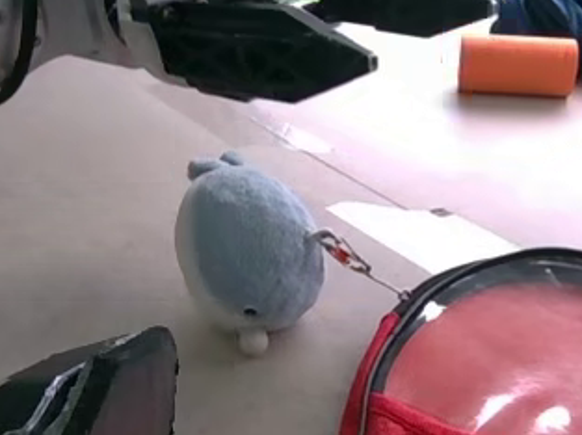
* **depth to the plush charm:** 0.316 m
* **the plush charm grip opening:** 0.074 m
